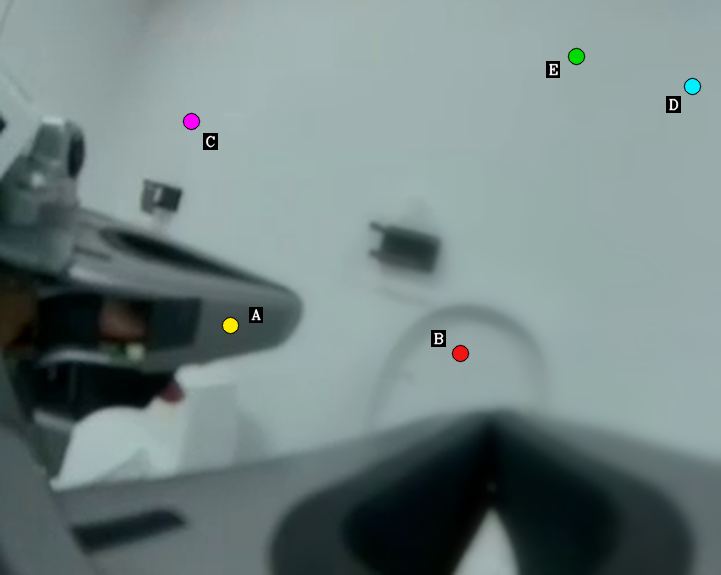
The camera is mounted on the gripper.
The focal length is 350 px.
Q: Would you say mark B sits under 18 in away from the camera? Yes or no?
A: no
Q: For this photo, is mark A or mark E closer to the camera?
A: mark A
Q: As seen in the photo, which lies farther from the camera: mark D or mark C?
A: mark C
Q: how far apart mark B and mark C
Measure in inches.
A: 60.0 in
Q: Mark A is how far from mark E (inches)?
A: 41.8 in
